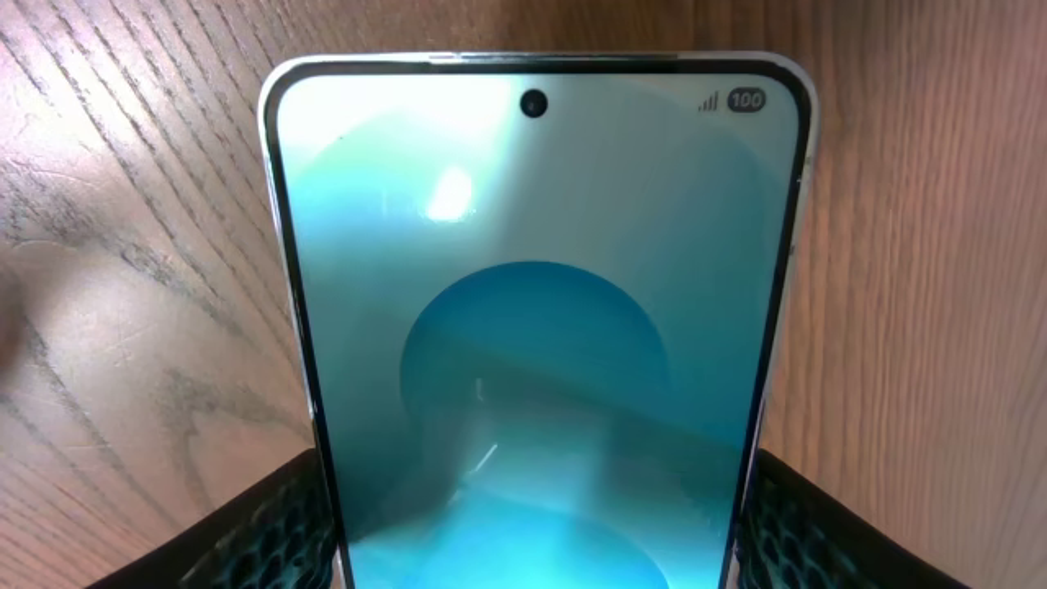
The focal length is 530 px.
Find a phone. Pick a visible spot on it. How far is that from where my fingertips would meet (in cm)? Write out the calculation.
Where the fingertips would meet: pixel (522, 483), depth: about 9.5 cm
Phone: pixel (540, 203), depth: about 7.4 cm
Ahead = object depth - fingertip depth = 7.4 - 9.5 = -2.1 cm
Right of the fingertips: about 0.3 cm
Down from the fingertips: about -4.6 cm
Total distance = sqrt(ahead^2 + right^2 + down^2) = sqrt((-2.1)^2 + 0.3^2 + (-4.6)^2) = 5.1 cm
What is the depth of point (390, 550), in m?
0.10
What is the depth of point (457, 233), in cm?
7.5
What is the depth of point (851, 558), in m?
0.06
